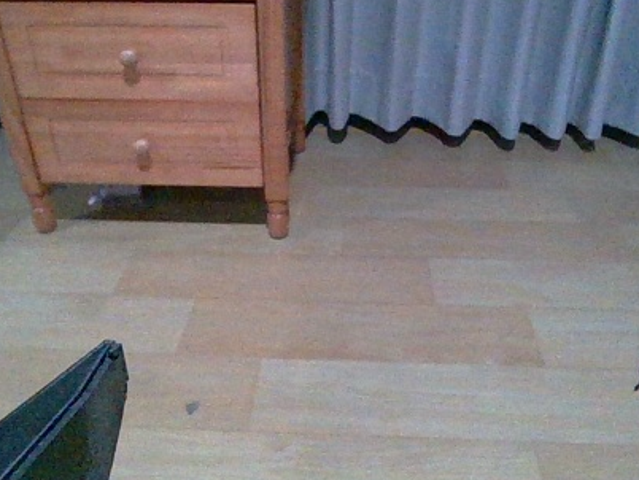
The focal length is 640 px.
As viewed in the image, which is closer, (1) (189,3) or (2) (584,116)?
(1) (189,3)

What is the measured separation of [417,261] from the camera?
42.10 inches

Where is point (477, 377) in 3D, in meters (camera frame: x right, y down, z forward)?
(0.212, 0.184, 0.849)

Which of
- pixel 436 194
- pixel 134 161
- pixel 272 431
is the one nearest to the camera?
pixel 272 431

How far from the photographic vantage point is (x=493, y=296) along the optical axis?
993 millimetres

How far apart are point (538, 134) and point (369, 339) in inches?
29.46

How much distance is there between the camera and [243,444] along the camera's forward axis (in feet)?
2.477

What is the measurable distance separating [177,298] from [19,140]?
34.0 cm

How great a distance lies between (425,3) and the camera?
3.584 feet

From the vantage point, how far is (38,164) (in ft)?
3.241

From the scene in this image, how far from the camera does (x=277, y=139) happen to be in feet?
3.158

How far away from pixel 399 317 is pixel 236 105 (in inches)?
15.68

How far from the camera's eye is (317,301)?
0.981 metres

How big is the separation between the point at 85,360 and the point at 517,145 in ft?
4.669

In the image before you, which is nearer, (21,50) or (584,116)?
(21,50)

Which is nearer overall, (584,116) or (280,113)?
(280,113)

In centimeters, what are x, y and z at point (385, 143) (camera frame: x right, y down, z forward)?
(15.1, -22.0, 143.9)

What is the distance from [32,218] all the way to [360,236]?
1.930 ft

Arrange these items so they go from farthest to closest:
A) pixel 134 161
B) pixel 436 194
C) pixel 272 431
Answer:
pixel 436 194, pixel 134 161, pixel 272 431

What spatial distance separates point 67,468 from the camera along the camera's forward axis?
0.084 metres

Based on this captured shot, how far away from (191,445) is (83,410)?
27.86 inches

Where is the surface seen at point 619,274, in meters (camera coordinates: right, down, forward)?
(0.496, 0.056, 1.038)

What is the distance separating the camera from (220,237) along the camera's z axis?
3.655ft
